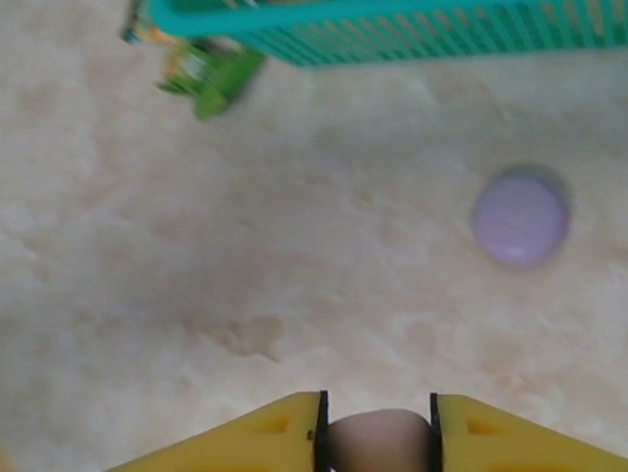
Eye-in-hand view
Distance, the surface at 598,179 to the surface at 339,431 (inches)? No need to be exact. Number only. 10
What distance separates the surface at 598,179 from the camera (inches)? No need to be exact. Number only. 12
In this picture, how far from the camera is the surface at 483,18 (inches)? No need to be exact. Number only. 11
